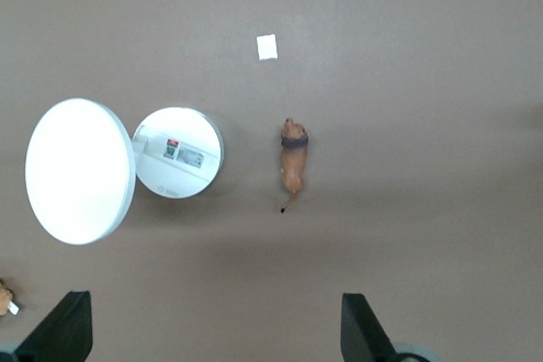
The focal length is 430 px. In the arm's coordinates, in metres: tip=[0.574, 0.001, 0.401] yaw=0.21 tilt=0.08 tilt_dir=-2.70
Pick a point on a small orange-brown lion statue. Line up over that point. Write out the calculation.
Small orange-brown lion statue: pixel (293, 136)
Spot straight below the gripper: (262, 155)
Gap right in the image ≈ 0.039 m
Gap up in the image ≈ 0.031 m
Image right, in the arm's axes = (cos(yaw), sin(yaw)) = (cos(0.21), sin(0.21)) = (0.978, 0.208)
Image up, in the arm's axes = (-sin(yaw), cos(yaw)) = (-0.208, 0.978)
Move = gap right * image right + gap up * image up = 0.039 * (0.978, 0.208) + 0.031 * (-0.208, 0.978) = (0.032, 0.038) m
Target = tip + move = (0.574, 0.001) + (0.032, 0.038) = (0.606, 0.039) m
Distance to move = sqrt(0.032^2 + 0.038^2) = 0.050 m
Lined up before the move (within 0.02 m)? 0.050 >= 0.02, so no
